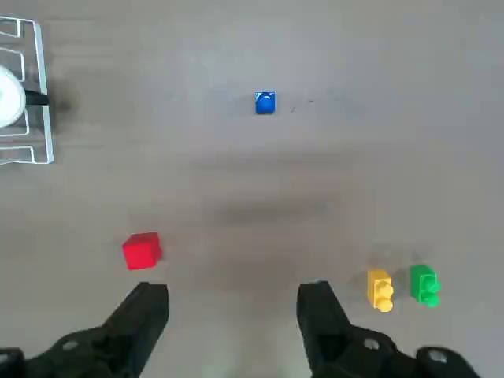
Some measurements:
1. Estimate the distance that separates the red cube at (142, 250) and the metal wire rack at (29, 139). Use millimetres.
About 279 mm.
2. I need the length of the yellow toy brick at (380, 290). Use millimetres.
About 75 mm.
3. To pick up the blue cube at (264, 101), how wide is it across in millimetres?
About 31 mm.
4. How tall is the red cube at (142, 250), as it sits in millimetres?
About 55 mm.
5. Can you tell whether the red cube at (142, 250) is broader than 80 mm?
No.
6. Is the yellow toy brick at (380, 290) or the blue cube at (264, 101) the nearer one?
The blue cube.
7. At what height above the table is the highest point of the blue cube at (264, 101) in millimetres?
About 37 mm.
